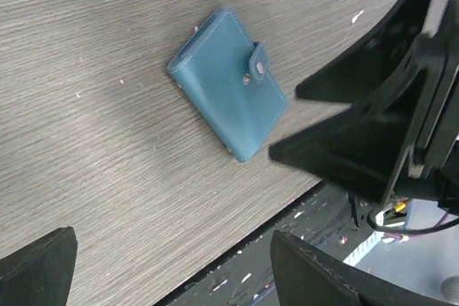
Does the card holder surpass 3 inches in width?
Answer: yes
